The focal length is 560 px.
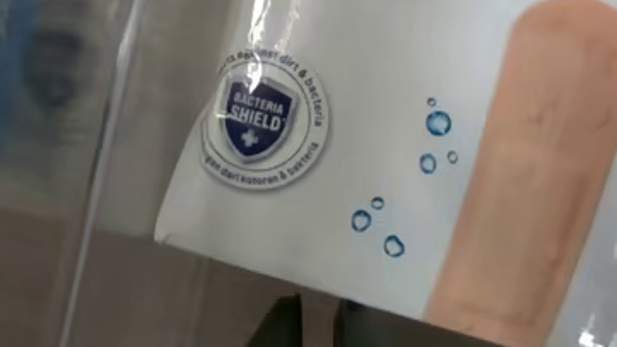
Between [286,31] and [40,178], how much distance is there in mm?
77

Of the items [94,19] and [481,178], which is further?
[94,19]

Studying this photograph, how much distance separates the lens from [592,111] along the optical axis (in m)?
0.099

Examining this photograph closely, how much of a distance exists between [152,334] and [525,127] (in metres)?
0.100

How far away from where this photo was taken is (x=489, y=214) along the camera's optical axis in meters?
0.101

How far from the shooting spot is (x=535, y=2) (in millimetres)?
95

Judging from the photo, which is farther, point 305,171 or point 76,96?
point 76,96

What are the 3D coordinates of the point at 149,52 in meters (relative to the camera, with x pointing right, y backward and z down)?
(-0.038, -0.131, -0.029)

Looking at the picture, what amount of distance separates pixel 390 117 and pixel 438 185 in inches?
0.59

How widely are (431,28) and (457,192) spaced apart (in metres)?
0.030

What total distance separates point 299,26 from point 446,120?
0.031 metres

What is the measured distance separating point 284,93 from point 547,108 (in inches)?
1.87

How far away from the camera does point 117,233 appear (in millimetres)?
138

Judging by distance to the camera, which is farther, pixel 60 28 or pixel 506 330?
pixel 60 28

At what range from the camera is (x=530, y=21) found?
0.314 ft

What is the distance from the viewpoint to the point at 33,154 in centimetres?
13.6

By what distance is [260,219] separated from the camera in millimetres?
104

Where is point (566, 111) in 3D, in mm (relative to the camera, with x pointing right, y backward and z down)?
(47, -99, -11)

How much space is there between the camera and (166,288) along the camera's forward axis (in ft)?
0.455

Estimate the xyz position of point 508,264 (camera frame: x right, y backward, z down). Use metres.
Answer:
(0.037, -0.104, 0.017)

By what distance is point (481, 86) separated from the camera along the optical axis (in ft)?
0.319
